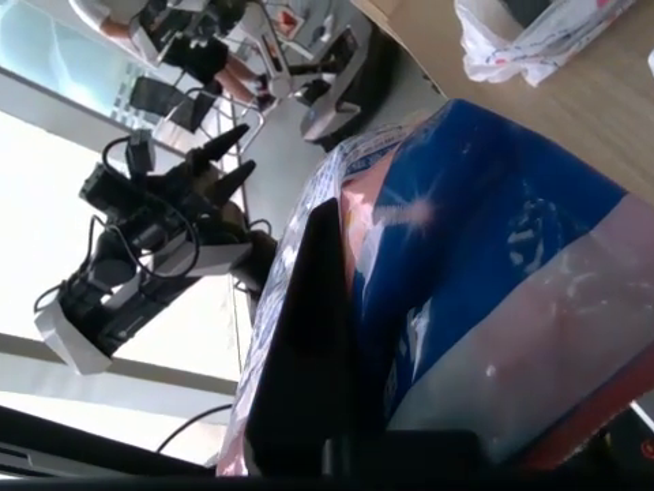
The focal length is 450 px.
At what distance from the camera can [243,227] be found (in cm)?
64.1

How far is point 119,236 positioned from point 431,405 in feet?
1.903

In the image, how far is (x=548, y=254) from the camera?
6.6cm

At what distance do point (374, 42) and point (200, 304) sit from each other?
5.310 ft

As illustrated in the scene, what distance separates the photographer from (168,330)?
2.350 meters

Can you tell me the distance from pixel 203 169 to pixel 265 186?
2.331 m

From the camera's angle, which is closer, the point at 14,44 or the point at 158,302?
the point at 158,302

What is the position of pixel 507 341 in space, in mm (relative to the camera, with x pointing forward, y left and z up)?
(67, -27, -14)

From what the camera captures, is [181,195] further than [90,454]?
Yes

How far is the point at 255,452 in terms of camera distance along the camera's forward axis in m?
0.071

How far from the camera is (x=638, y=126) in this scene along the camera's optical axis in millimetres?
419

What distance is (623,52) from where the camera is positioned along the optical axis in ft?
1.499

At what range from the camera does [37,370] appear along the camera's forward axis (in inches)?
69.73

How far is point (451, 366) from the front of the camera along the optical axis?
71 mm

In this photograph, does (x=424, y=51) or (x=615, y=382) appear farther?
(x=424, y=51)

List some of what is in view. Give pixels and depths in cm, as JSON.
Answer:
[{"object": "pouch", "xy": [492, 258], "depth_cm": 7.1}]

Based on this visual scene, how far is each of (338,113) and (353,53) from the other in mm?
283

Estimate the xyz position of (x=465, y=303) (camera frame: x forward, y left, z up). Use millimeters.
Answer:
(72, -22, -9)
